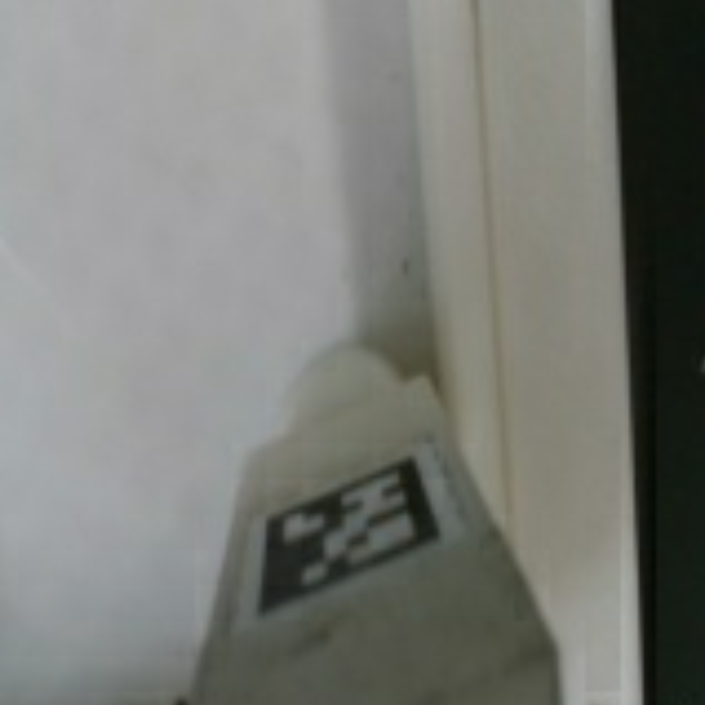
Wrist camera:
Estimate how far from the lens the spot at pixel <552, 405> is. Tell me briefly. Answer: 0.118 meters or so.
Find the real distance, not the image one, between the spot at pixel <645, 317> and the spot at pixel <246, 308>. Tell me briefly. Answer: I'd say 0.082 meters.
What's the camera depth reading for the spot at pixel <113, 432>? Tell me briefly. Answer: That's 0.139 meters.
Estimate how far from the lens the spot at pixel <485, 299> is. Tell me briefly. Answer: 0.116 meters or so.
